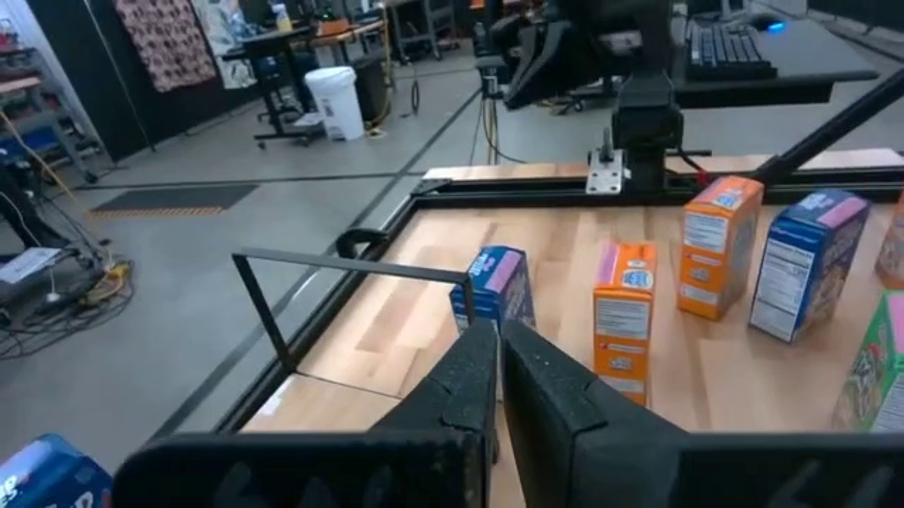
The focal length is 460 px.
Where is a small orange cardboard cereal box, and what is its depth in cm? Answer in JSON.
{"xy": [626, 277], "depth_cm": 34.3}
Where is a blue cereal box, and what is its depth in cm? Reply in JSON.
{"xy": [817, 227], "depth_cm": 35.9}
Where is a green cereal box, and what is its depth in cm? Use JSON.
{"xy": [870, 401], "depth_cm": 27.3}
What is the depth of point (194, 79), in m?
5.089
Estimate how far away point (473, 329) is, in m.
0.098
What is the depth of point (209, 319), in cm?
214.4
